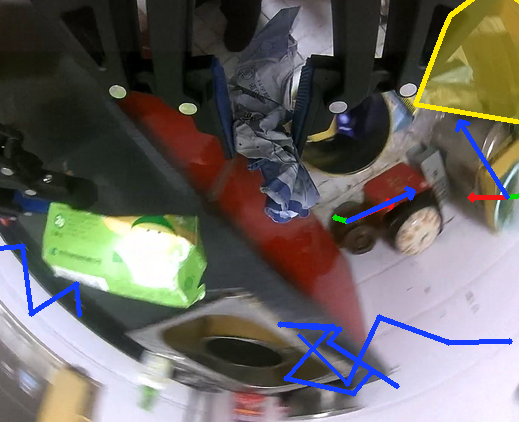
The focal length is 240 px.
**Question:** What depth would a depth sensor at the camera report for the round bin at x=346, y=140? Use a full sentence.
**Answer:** Measured from the camera, the round bin at x=346, y=140 is 63.4 centimeters away.

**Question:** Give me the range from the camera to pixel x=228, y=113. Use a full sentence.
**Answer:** From the viewpoint of this photo, pixel x=228, y=113 is 9.6 centimeters away.

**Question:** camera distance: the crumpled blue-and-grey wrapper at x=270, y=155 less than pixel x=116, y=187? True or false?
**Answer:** true

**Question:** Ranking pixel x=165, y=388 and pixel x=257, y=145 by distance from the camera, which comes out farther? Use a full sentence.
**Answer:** Of pixel x=165, y=388 and pixel x=257, y=145, the one farther from the camera is pixel x=165, y=388.

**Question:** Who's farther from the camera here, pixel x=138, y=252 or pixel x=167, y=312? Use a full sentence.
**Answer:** Out of pixel x=138, y=252 and pixel x=167, y=312, the one further from the camera is pixel x=167, y=312.

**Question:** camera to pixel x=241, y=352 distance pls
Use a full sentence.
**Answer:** In this image, the depth of pixel x=241, y=352 is roughly 56.1 centimeters.

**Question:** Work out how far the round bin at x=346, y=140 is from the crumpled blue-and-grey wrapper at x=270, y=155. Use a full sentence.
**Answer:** The direct distance between the round bin at x=346, y=140 and the crumpled blue-and-grey wrapper at x=270, y=155 works out to 60.8 centimeters.

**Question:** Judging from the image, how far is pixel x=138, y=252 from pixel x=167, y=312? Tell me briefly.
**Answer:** The distance from pixel x=138, y=252 to pixel x=167, y=312 is 35.0 centimeters.

